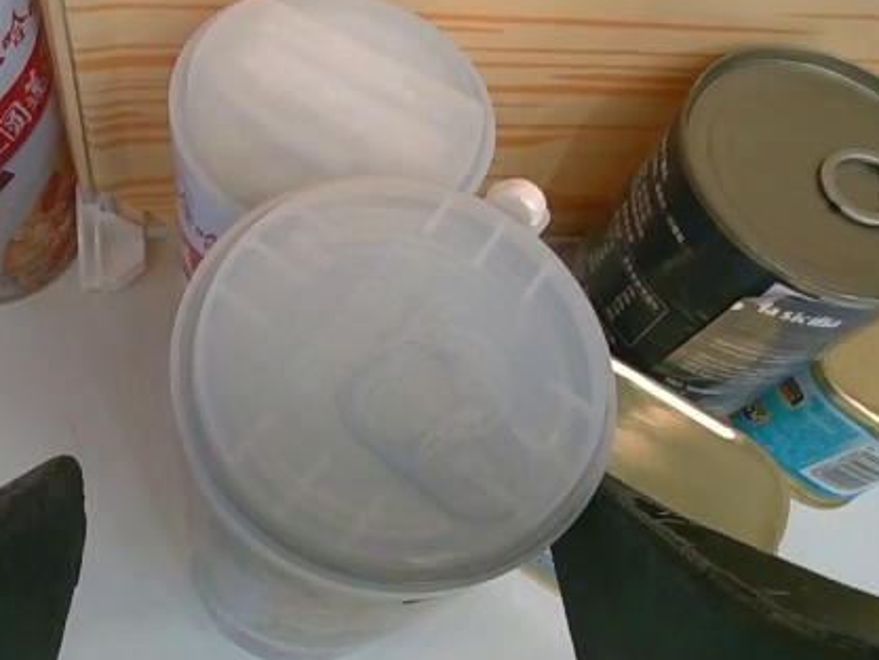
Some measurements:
So in this frame, is the gripper off to the right or the left of the dark can near (804,199)?
A) right
B) left
B
Image question: is the dark can near (804,199) up or down from the white-lidded can near (302,87)?
A) up
B) down
B
Moving the white-lidded can near (302,87) toward the dark can near (804,199): is that a move to the left or to the right in this view?
A) right
B) left
A
Would a 3 cm advance along the gripper axis move the fingertips beyond the level of the dark can near (804,199)?
A) Yes
B) No
B
